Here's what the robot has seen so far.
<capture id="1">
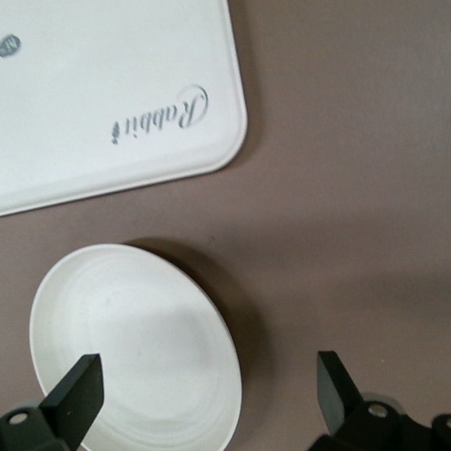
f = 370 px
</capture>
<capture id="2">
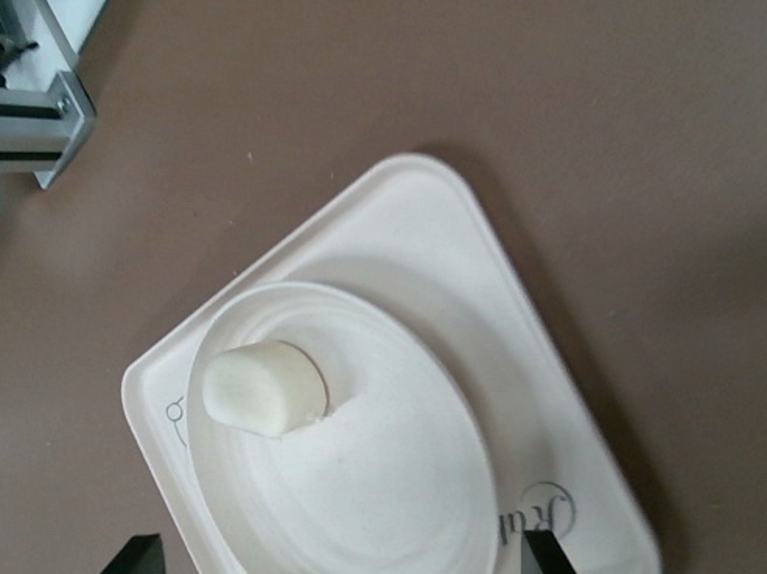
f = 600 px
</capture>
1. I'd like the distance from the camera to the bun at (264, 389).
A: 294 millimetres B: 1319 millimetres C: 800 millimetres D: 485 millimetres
A: 294 millimetres
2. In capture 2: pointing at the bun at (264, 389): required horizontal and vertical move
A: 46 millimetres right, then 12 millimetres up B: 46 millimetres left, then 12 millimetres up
B: 46 millimetres left, then 12 millimetres up
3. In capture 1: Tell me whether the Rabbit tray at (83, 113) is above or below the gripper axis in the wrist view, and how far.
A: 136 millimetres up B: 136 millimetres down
A: 136 millimetres up
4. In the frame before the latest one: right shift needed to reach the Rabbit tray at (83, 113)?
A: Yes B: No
B: No
